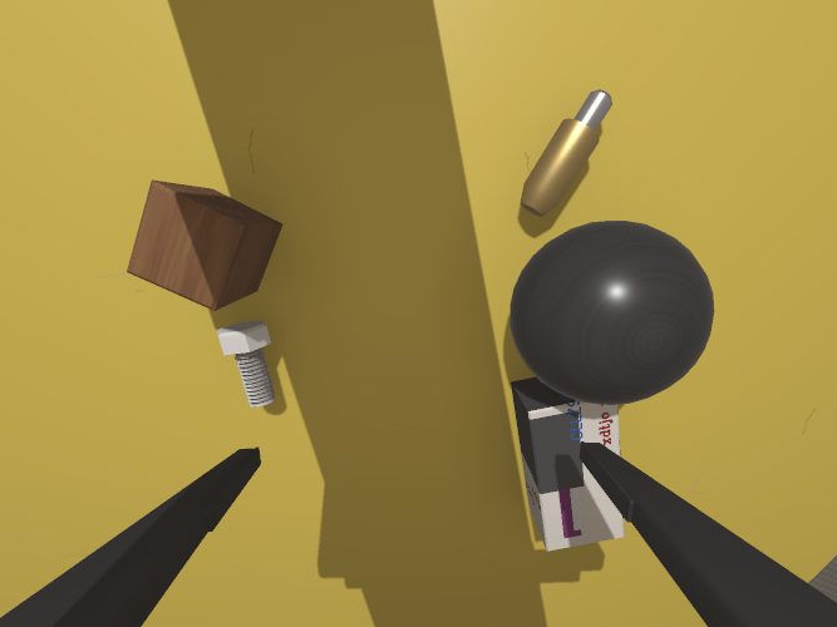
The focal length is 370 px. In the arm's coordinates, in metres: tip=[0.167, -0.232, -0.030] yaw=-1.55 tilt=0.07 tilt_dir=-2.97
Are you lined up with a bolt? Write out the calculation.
Bolt: at (250, 359)
Spot straight below the gripper: (419, 374)
Error right in the image: about -0.074 m
Error up in the image: about 0.015 m
Image right, in the arm's axes = (cos(yaw), sin(yaw)) = (cos(-1.55), sin(-1.55)) = (0.021, -1.000)
Image up, in the arm's axes = (-sin(yaw), cos(yaw)) = (1.000, 0.021)
Move = error right * image right + error up * image up = -0.074 * (0.021, -1.000) + 0.015 * (1.000, 0.021) = (0.013, 0.074) m
New position = tip + move = (0.167, -0.232) + (0.013, 0.074) = (0.180, -0.158) m
Length of the move = sqrt(0.013^2 + 0.074^2) = 0.075 m
Lined up (within 0.02 m)? 0.075 >= 0.02, so no
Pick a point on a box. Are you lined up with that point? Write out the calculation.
Box: at (560, 467)
Spot straight below the gripper: (419, 374)
Error right in the image: about 0.060 m
Error up in the image: about -0.031 m
Image right, in the arm's axes = (cos(yaw), sin(yaw)) = (cos(-1.55), sin(-1.55)) = (0.021, -1.000)
Image up, in the arm's axes = (-sin(yaw), cos(yaw)) = (1.000, 0.021)
Move = error right * image right + error up * image up = 0.060 * (0.021, -1.000) + (-0.031) * (1.000, 0.021) = (-0.030, -0.061) m
New position = tip + move = (0.167, -0.232) + (-0.030, -0.061) = (0.137, -0.293) m
Length of the move = sqrt((-0.030)^2 + (-0.061)^2) = 0.068 m
Lined up (within 0.02 m)? 0.068 >= 0.02, so no
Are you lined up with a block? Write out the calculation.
Block: at (202, 245)
Spot straight below the gripper: (419, 374)
Error right in the image: about -0.071 m
Error up in the image: about 0.064 m
Image right, in the arm's axes = (cos(yaw), sin(yaw)) = (cos(-1.55), sin(-1.55)) = (0.021, -1.000)
Image up, in the arm's axes = (-sin(yaw), cos(yaw)) = (1.000, 0.021)
Move = error right * image right + error up * image up = -0.071 * (0.021, -1.000) + 0.064 * (1.000, 0.021) = (0.063, 0.072) m
New position = tip + move = (0.167, -0.232) + (0.063, 0.072) = (0.230, -0.160) m
Length of the move = sqrt(0.063^2 + 0.072^2) = 0.096 m
Lined up (within 0.02 m)? 0.096 >= 0.02, so no
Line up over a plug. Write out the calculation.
Plug: at (565, 156)
Spot straight below the gripper: (419, 374)
Error right in the image: about 0.054 m
Error up in the image: about 0.094 m
Image right, in the arm's axes = (cos(yaw), sin(yaw)) = (cos(-1.55), sin(-1.55)) = (0.021, -1.000)
Image up, in the arm's axes = (-sin(yaw), cos(yaw)) = (1.000, 0.021)
Move = error right * image right + error up * image up = 0.054 * (0.021, -1.000) + 0.094 * (1.000, 0.021) = (0.095, -0.052) m
New position = tip + move = (0.167, -0.232) + (0.095, -0.052) = (0.262, -0.284) m
Length of the move = sqrt(0.095^2 + (-0.052)^2) = 0.108 m
Already lined up (within 0.02 m)? 0.108 >= 0.02, so no
